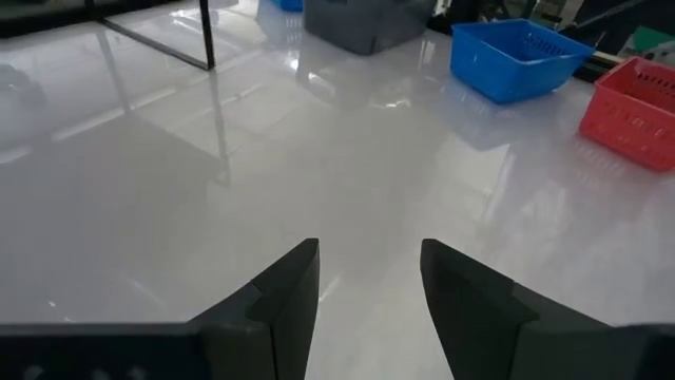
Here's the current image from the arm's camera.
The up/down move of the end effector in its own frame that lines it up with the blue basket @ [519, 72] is 2.1 inches up.
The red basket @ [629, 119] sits 15.1 inches from the gripper's fingertips.
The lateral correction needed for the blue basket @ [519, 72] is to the right.
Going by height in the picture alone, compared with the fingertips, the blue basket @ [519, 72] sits higher.
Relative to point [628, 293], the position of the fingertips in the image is higher.
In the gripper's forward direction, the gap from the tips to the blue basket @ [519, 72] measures 12.3 inches.
